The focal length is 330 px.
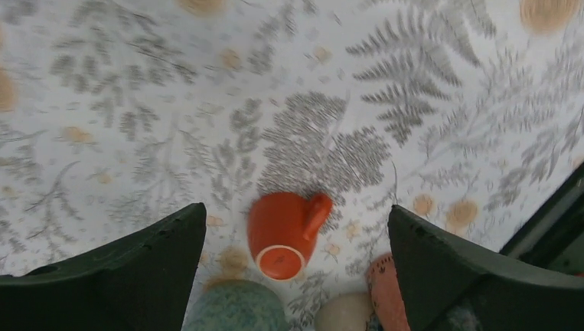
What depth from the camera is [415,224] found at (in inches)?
4.45

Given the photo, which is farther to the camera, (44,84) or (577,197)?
(577,197)

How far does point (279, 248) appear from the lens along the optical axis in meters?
0.247

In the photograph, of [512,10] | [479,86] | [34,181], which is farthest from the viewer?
[34,181]

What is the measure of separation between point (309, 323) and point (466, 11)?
33.1 centimetres

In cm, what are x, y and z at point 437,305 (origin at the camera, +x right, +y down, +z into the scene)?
(4.2, 4.1, 9.3)

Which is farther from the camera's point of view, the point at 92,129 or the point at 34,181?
the point at 34,181

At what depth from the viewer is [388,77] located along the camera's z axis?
24.4 centimetres

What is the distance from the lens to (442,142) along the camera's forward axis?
265 mm

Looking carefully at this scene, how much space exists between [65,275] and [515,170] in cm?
31.7

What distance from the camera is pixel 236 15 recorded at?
228 millimetres

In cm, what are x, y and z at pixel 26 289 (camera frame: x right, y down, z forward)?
(-4.3, 2.0, 5.3)

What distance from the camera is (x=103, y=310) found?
7.3cm

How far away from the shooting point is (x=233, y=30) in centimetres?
23.2

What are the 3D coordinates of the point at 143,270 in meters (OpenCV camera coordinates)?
(-0.041, 0.029, 0.091)

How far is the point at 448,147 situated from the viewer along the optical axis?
26.8 cm

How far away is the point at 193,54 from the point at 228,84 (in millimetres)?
32

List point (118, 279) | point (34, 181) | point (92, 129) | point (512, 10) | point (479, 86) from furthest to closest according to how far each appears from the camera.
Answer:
1. point (34, 181)
2. point (92, 129)
3. point (479, 86)
4. point (512, 10)
5. point (118, 279)

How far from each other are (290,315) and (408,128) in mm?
236

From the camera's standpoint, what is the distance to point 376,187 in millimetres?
285

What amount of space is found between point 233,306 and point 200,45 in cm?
22.1

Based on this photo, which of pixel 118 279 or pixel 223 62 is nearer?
pixel 118 279

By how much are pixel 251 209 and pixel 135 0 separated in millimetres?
181
